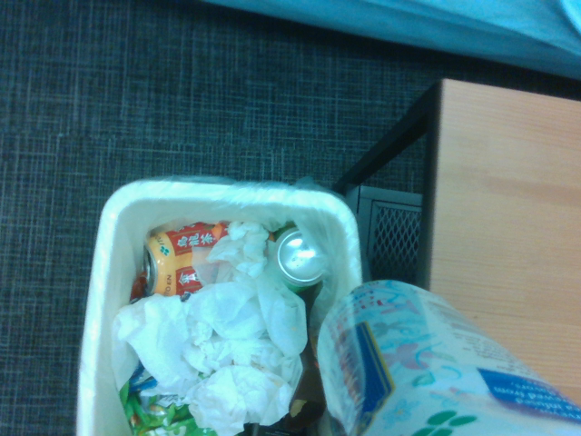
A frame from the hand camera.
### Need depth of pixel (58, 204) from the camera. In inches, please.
The depth is 18.8 in.

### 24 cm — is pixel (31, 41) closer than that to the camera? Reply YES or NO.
NO

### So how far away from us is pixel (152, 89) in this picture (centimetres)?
49.5 cm or so.

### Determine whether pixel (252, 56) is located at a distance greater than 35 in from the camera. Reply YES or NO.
NO

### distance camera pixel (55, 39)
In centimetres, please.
About 48.8 cm.

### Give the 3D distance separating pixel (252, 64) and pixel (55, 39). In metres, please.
Best guess: 0.173 m.

